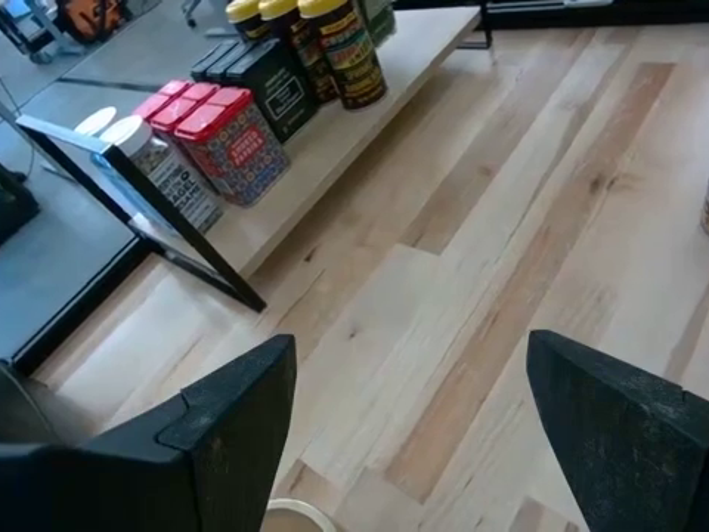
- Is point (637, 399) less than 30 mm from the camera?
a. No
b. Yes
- a. No
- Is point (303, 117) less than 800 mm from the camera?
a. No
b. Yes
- b. Yes
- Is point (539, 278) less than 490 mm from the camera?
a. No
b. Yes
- b. Yes
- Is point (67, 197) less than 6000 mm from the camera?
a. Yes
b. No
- a. Yes
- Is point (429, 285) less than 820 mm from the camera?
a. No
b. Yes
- b. Yes
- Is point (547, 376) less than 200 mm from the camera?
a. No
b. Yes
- b. Yes
